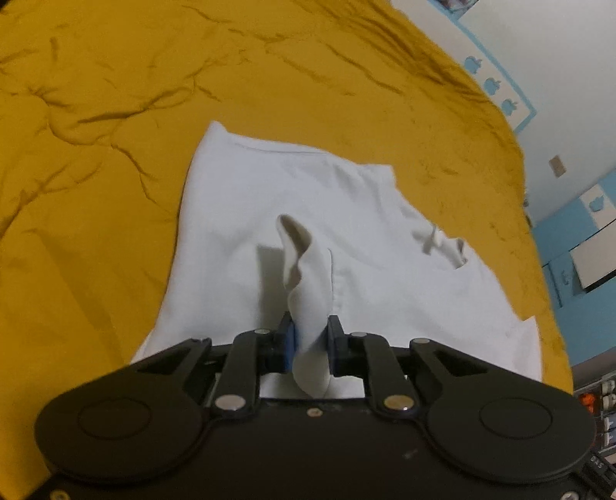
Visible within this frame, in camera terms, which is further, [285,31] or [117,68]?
[285,31]

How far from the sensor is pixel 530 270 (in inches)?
23.37

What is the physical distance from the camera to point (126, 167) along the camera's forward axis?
5.70 inches

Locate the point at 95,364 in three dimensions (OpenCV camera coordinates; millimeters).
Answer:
(-95, 49, 92)

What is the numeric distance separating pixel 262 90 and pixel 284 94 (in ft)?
0.10

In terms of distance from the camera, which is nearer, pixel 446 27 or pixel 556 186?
pixel 446 27

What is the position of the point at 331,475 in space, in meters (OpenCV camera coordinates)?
(0.003, 0.042, 0.041)

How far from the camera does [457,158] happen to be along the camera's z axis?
0.62m

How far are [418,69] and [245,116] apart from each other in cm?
107.1

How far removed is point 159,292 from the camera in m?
0.13

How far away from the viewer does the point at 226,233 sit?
16.3 centimetres

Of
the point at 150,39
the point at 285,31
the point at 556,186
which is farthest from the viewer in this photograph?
the point at 556,186

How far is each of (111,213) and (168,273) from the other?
4.8cm

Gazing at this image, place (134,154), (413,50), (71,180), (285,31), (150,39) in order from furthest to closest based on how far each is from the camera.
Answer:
(413,50)
(285,31)
(150,39)
(134,154)
(71,180)

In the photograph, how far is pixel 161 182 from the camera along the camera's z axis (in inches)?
6.13

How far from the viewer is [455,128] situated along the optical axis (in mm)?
856

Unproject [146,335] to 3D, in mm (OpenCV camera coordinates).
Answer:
(-77, 39, 114)

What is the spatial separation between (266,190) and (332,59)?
18.07 inches

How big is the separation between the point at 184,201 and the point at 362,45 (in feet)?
3.03

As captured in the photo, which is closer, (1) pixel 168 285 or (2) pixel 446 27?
(1) pixel 168 285

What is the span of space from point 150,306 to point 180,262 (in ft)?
0.09

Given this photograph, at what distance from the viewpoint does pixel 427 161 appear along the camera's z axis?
1.482 feet

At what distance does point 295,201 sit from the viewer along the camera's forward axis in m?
0.21
